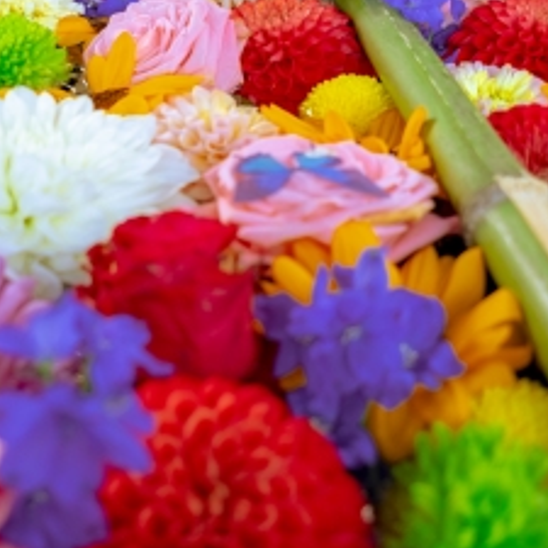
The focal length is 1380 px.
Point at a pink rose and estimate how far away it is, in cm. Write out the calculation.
Location: (322, 193)
Endpoints: (208, 183), (432, 203)
Size in pixels = √((432 - 208)² + (203 - 183)²) = 225 px
Real size ≈ 7.3 cm
Distance from the camera = focal length × real size / size in pixels = 1380 × 7.3 / 225 = 44.8 cm
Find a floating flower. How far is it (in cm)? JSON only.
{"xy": [23, 181], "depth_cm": 44.3}
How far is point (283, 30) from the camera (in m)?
0.604
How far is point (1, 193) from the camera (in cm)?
44.0
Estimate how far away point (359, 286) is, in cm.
39.6
